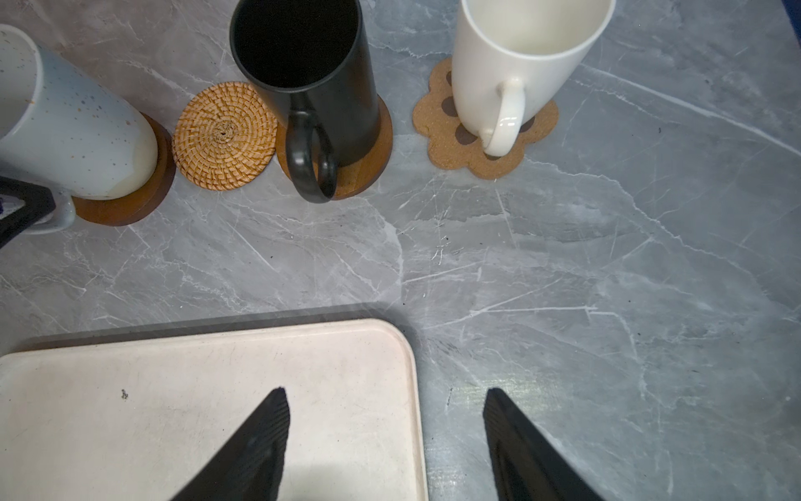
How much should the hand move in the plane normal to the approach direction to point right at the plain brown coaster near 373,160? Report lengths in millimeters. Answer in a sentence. The in-plane displacement from the gripper axis to the plain brown coaster near 373,160 amounts to 19 mm left and 38 mm up.
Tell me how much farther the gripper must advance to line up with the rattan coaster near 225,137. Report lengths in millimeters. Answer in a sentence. That'd be 225 mm.
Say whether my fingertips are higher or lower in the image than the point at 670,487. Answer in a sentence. The fingertips are higher in the image.
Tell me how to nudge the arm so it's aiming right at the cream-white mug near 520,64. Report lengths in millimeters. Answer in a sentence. Shift 68 mm right and 102 mm up.
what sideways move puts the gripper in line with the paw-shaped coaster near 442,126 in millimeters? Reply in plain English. 43 mm right to line up with the paw-shaped coaster near 442,126.
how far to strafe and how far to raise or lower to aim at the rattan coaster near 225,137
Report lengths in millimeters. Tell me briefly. 165 mm left and 53 mm up in the gripper frame.
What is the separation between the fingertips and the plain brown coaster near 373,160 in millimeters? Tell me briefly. 199 mm in a straight line.
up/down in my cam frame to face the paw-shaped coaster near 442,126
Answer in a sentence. Go up to aim at the paw-shaped coaster near 442,126.
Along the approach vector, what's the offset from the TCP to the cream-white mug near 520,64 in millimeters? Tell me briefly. 116 mm along the approach axis.
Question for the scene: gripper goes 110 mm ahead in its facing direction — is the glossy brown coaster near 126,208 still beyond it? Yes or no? yes
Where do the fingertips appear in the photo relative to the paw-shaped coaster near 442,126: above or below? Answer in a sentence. The fingertips appear below the paw-shaped coaster near 442,126 in the photo.
